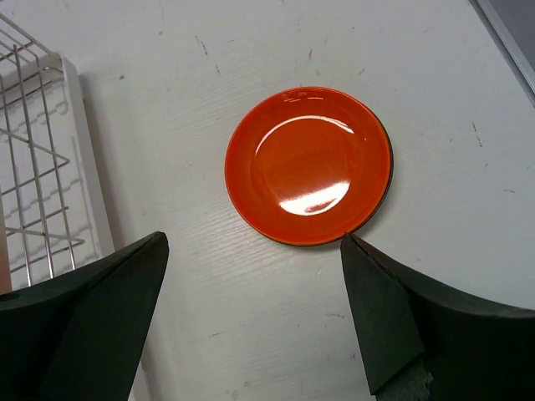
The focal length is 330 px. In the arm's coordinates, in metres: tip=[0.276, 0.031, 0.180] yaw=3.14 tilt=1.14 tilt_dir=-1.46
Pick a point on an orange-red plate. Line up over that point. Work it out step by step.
Orange-red plate: at (309, 160)
Going straight down, the gripper lands at: (303, 265)
Error right in the picture ≈ 0.010 m
Error up in the picture ≈ 0.100 m
Picture right, in the arm's axes = (cos(yaw), sin(yaw)) = (cos(3.14), sin(3.14)) = (-1.000, 0.002)
Picture up, in the arm's axes = (-sin(yaw), cos(yaw)) = (-0.002, -1.000)
Move = error right × picture right + error up × picture up = 0.010 × (-1.000, 0.002) + 0.100 × (-0.002, -1.000) = (-0.010, -0.100) m
Target = tip + move = (0.276, 0.031) + (-0.010, -0.100) = (0.266, -0.069) m
Distance to move = √((-0.010)² + (-0.100)²) = 0.100 m
Lined up already (within 0.02 m)? 0.100 ≥ 0.02, so no
